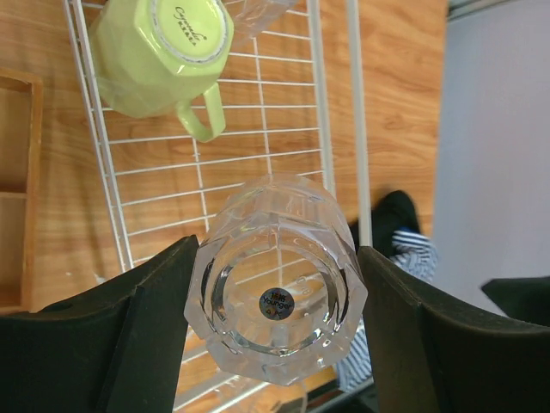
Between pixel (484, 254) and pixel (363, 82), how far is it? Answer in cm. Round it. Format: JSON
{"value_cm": 44}

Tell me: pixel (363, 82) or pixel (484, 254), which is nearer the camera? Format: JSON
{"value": "pixel (363, 82)"}

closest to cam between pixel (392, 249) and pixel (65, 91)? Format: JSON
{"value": "pixel (65, 91)"}

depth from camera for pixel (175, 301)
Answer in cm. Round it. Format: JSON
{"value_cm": 12}

